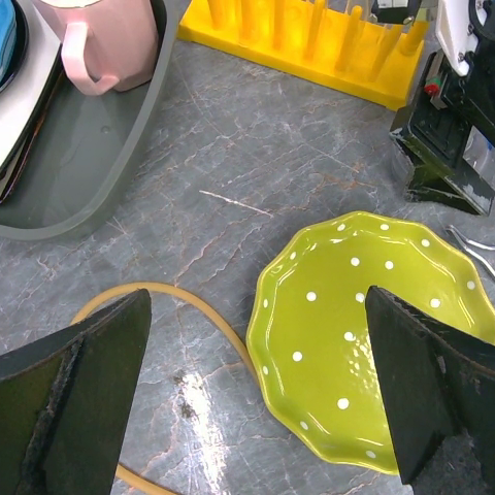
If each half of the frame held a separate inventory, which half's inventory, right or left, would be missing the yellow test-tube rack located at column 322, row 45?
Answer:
left
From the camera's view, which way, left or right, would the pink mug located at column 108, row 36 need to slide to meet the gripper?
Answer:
right
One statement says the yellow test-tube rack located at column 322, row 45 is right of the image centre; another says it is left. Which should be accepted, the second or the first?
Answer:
the first
